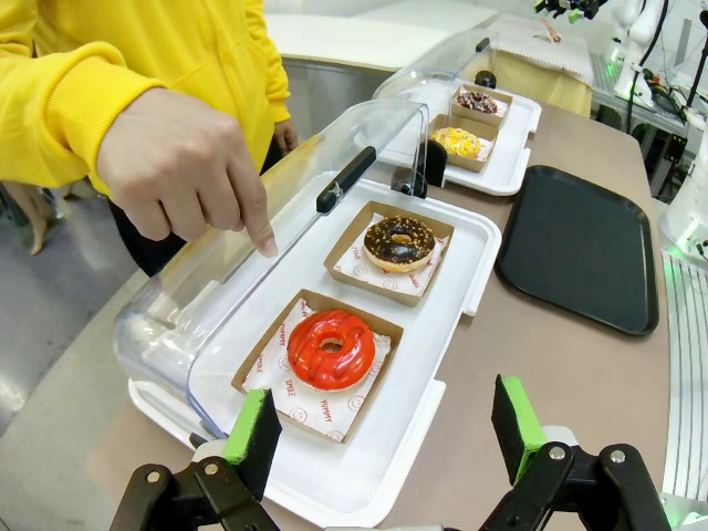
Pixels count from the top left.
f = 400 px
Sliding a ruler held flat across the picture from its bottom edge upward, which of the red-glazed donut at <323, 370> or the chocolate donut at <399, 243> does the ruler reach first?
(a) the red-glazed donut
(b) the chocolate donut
a
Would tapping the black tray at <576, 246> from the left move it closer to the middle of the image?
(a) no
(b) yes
a
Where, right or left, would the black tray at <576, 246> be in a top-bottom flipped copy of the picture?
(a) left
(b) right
b
